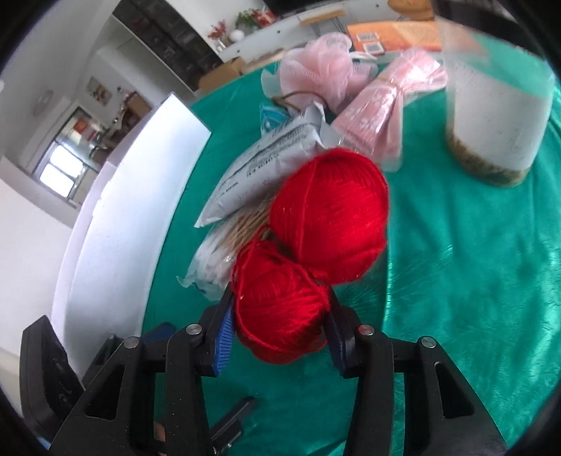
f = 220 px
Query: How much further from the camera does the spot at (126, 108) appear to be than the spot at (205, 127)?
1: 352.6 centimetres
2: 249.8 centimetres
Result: 2: 249.8 centimetres
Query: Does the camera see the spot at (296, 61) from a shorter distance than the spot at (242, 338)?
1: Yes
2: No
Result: 2: No
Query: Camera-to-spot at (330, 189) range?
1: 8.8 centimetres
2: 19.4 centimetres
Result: 1: 8.8 centimetres
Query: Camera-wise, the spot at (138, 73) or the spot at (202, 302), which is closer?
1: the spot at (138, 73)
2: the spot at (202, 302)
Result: 2: the spot at (202, 302)
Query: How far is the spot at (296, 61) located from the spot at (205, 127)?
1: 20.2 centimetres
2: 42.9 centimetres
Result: 1: 20.2 centimetres
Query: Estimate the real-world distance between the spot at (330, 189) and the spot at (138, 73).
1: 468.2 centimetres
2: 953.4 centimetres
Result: 1: 468.2 centimetres
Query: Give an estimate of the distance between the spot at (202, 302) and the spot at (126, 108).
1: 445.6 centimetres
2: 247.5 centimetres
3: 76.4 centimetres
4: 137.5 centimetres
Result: 1: 445.6 centimetres
